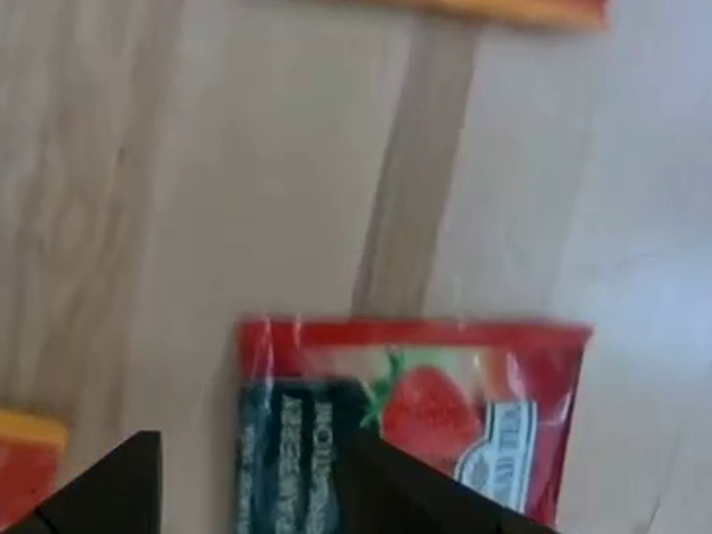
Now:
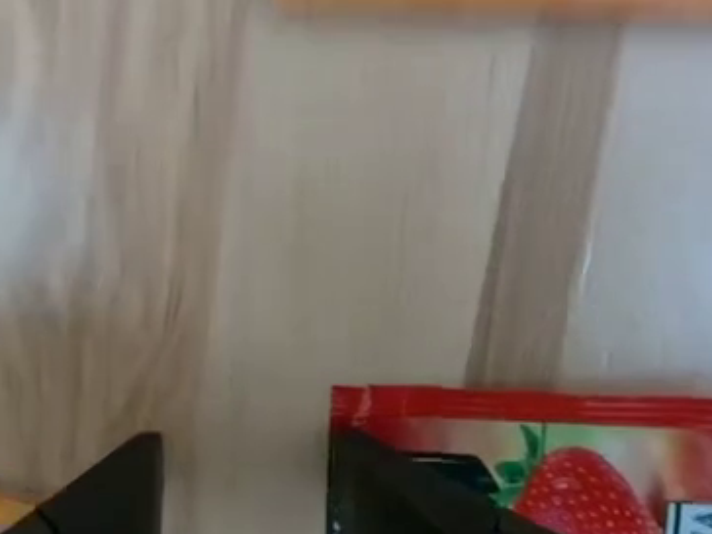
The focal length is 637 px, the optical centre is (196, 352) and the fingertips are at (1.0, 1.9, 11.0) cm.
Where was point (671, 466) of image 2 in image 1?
[488, 376]
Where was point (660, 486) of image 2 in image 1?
[480, 391]
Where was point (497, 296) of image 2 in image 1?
[378, 244]
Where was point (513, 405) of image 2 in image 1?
[381, 335]
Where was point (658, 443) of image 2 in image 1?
[479, 358]
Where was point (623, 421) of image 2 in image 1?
[458, 344]
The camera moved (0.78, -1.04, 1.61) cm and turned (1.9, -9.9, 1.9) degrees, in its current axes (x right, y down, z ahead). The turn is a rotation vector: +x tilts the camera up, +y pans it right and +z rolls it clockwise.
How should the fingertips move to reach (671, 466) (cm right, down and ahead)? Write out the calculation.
Same point in image 1: (488, 376)
Lens distortion: small
Without the rotation = (488, 376) rotated by (-1.9, 9.9, -1.9) degrees = (636, 388)
Shift in y = 388 - 466 = -78 px
Pixels from centre = 388 - 352 = 36 px
Depth = (focal length × move down - pixels from centre × move ahead) / shift = (637 × (-1.04) - 36 × 1.61) / (-78) = (-662.48 - 57.96) / (-78) = -720.44 / (-78) = 9.2 cm
Right of the camera = (x - centre x) × depth / focal length = (671 - 196) × 9.2 / 637 = 6.9 cm
Down from the camera = (y - centre y) × depth / focal length = (466 - 352) × 9.2 / 637 = 1.6 cm
From the fingertips = (right, down, depth) - fingertips = (6.9, 1.6, 9.2) - (1.0, 1.9, 11.0) = (5.9, -0.3, -1.8) cm
Between the fingers? no
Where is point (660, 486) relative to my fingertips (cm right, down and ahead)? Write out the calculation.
Same point in image 1: (480, 391)
Lens distortion: small
Without the rotation = (480, 391) rotated by (-1.9, 9.9, -1.9) degrees = (627, 405)
Shift in y = 405 - 486 = -81 px
Pixels from centre = 405 - 352 = 53 px
Depth = (focal length × move down - pixels from centre × move ahead) / shift = (637 × (-1.04) - 53 × 1.61) / (-81) = (-662.48 - 85.33) / (-81) = -747.81 / (-81) = 9.2 cm
Right of the camera = (x - centre x) × depth / focal length = (660 - 196) × 9.2 / 637 = 6.7 cm
Down from the camera = (y - centre y) × depth / focal length = (486 - 352) × 9.2 / 637 = 1.9 cm
From the fingertips = (right, down, depth) - fingertips = (6.7, 1.9, 9.2) - (1.0, 1.9, 11.0) = (5.7, 0.0, -1.8) cm
Between the fingers? no
